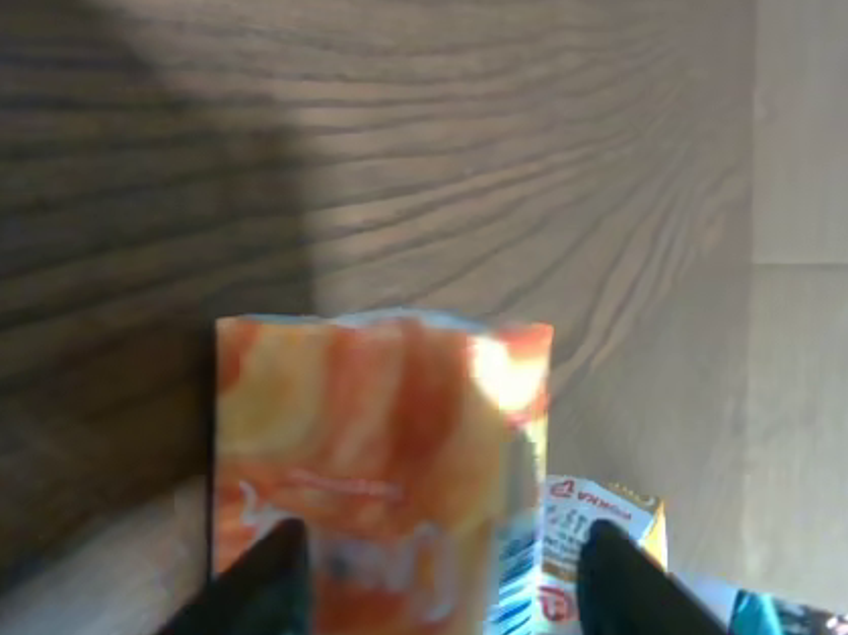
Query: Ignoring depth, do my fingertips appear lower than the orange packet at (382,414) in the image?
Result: Yes.
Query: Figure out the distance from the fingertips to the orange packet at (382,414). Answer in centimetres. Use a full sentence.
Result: The distance from the fingertips to the orange packet at (382,414) is 2.3 cm.
